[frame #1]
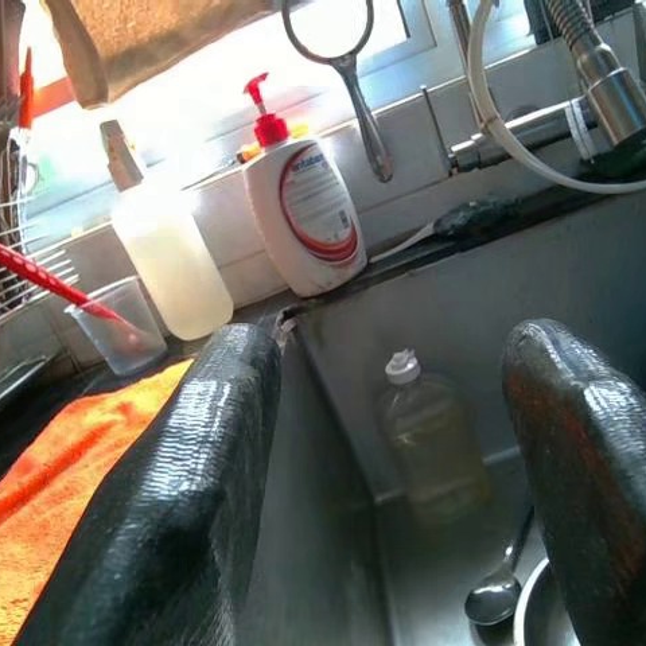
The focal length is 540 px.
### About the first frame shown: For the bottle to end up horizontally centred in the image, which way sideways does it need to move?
left

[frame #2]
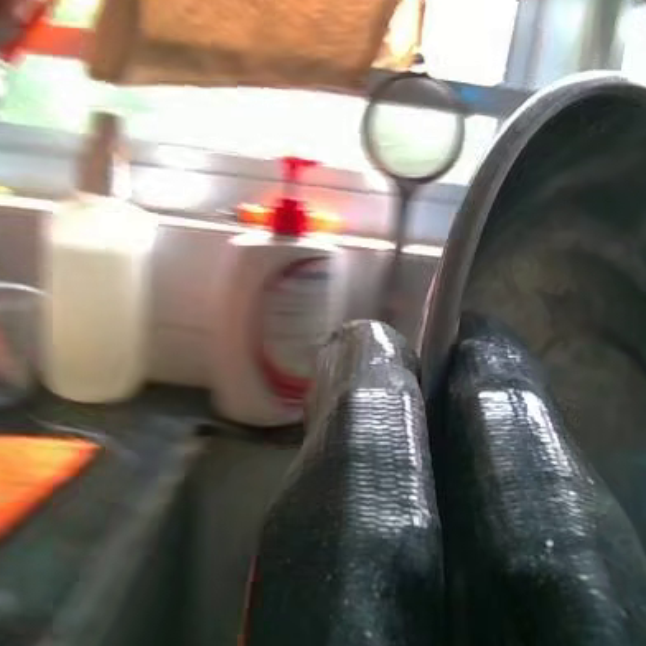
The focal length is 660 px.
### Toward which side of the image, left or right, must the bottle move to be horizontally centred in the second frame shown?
right

